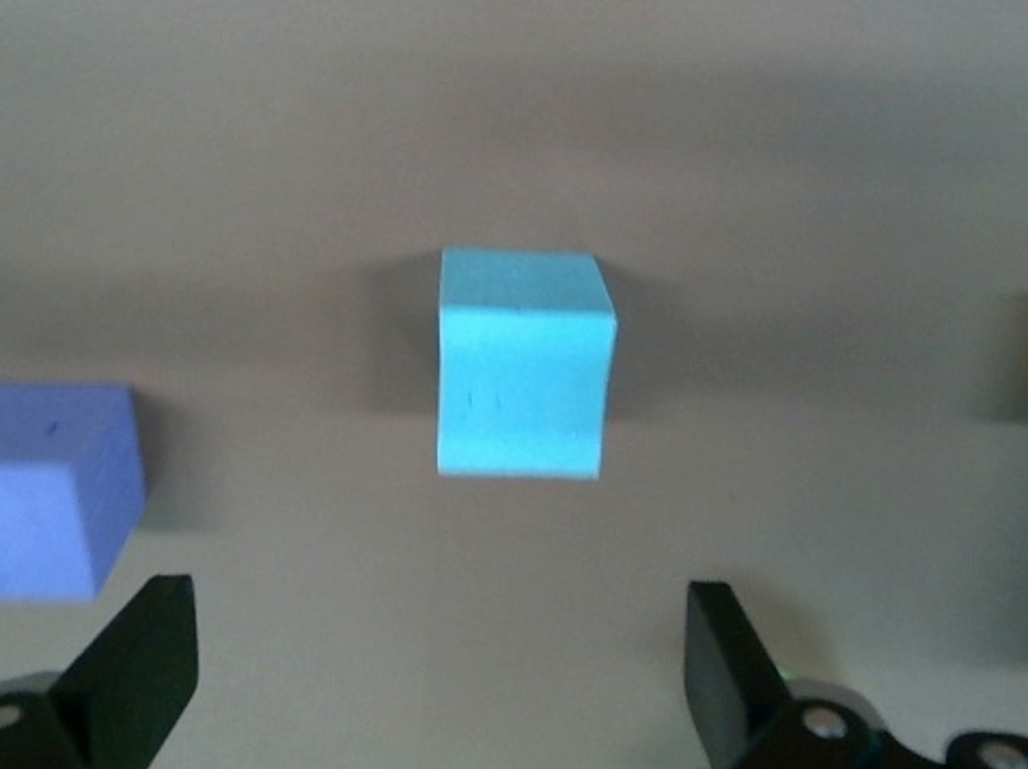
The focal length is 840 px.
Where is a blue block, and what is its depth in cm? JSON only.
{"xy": [20, 487], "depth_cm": 29.2}
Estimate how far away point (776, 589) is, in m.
0.40
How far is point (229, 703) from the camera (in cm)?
41.6
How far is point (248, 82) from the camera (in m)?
0.30
